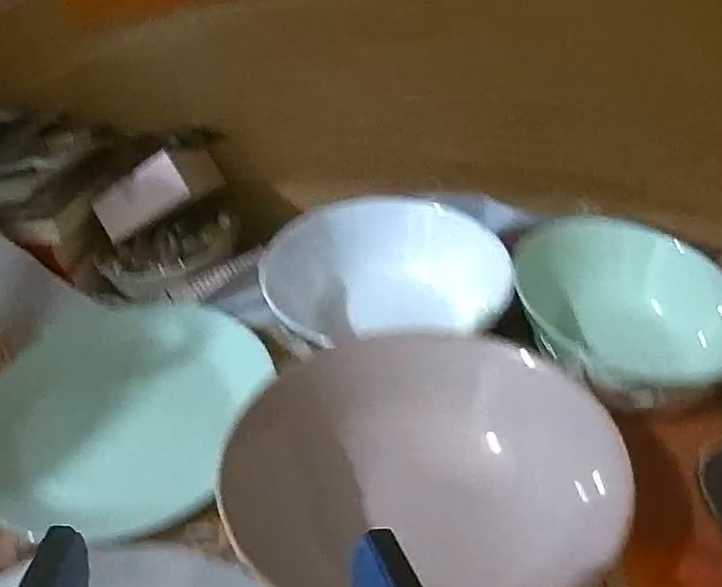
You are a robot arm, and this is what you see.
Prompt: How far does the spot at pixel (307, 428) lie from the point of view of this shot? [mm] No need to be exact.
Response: About 255 mm from the camera.

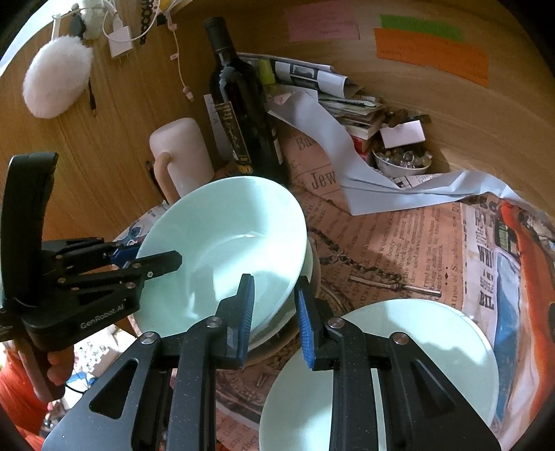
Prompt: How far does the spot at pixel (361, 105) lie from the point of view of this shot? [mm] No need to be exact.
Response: About 252 mm from the camera.

